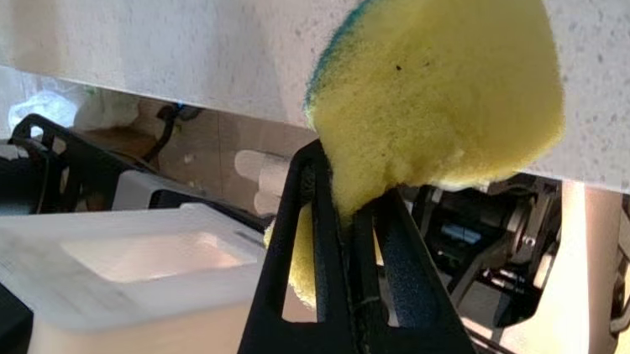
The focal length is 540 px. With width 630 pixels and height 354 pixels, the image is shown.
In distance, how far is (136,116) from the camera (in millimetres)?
1970

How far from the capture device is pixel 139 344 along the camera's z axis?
27.2cm

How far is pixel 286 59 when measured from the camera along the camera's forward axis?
381 millimetres

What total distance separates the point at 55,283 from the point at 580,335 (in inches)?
38.20

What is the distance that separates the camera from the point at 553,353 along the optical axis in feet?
3.400

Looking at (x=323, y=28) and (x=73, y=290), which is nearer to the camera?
(x=73, y=290)

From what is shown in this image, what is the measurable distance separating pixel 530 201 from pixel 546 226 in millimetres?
84

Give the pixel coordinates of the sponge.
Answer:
(444, 73)

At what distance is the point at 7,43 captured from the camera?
610 millimetres

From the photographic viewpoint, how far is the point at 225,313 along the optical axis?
319 millimetres

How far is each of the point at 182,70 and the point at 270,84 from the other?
96 millimetres

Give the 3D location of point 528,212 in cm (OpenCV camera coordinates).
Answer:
(41.5, 7.0, 107.3)

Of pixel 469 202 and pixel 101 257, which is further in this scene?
pixel 469 202

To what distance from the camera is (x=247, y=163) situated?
71.34 inches

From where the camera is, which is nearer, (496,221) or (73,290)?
(73,290)

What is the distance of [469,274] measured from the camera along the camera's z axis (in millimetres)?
1024

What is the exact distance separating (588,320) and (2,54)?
1.005 meters

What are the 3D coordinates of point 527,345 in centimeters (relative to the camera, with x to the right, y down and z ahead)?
(41.4, 32.9, 106.8)
